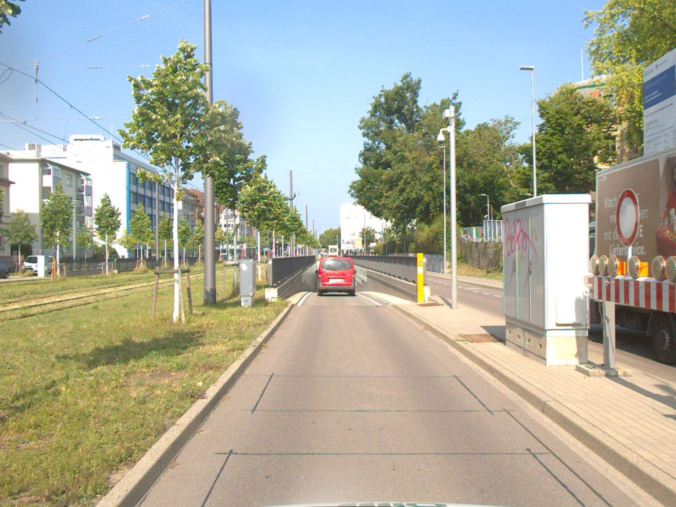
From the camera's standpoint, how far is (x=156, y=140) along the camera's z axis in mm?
15807

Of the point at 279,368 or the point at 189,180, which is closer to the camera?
the point at 279,368

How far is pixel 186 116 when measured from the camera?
15343mm

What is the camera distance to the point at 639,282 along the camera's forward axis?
6856 mm

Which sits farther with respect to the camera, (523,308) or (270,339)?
(270,339)

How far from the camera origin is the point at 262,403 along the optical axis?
24.2 ft

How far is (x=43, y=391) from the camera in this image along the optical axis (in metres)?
7.69

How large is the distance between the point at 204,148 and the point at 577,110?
59.5 metres

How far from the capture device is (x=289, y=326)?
1576 cm

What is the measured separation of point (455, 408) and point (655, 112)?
83.0 ft

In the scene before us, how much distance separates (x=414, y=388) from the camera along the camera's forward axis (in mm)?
8249

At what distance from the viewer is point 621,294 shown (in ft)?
24.3

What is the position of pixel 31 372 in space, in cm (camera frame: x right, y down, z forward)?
(-404, 149, 911)

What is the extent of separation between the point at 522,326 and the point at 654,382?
8.37 ft

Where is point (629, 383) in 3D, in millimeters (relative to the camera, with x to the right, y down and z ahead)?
(3309, 1409, 7674)

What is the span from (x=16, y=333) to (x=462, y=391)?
35.3 ft

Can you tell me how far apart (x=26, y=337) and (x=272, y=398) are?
27.2 feet

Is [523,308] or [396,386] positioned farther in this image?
[523,308]

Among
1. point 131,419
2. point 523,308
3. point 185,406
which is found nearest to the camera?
point 131,419

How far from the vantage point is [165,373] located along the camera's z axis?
8.62m

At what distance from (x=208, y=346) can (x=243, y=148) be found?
1483 centimetres

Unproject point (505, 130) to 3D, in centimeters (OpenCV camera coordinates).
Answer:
(1861, -1303, 7533)

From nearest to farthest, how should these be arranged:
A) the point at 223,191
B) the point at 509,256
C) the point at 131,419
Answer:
the point at 131,419 < the point at 509,256 < the point at 223,191
